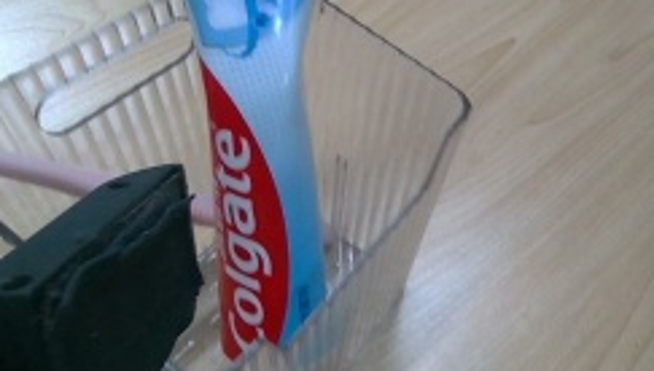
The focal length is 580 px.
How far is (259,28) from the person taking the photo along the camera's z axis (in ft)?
0.516

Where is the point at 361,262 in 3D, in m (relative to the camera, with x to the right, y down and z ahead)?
(0.010, 0.021, 0.157)

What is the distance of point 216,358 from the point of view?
8.94 inches

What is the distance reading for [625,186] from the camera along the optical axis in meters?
0.284

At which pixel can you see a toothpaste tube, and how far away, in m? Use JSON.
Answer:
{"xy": [254, 149], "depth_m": 0.163}

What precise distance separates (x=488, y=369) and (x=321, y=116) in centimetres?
11.9

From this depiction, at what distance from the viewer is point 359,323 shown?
7.50 inches

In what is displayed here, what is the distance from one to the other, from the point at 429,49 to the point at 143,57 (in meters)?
0.210

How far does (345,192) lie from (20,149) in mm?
108

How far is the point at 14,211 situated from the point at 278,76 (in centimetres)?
7.4

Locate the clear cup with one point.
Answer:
(383, 189)

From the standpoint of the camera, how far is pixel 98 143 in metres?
0.181

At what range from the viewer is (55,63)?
0.161m

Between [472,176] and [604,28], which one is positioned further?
[604,28]

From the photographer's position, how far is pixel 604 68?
34.3cm

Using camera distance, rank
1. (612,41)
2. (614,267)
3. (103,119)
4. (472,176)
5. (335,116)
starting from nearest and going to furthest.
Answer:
(103,119) < (335,116) < (614,267) < (472,176) < (612,41)

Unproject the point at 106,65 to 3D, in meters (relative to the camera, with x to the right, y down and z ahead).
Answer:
(-0.059, -0.033, 0.170)

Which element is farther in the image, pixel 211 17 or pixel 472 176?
pixel 472 176

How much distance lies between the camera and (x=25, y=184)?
0.513ft
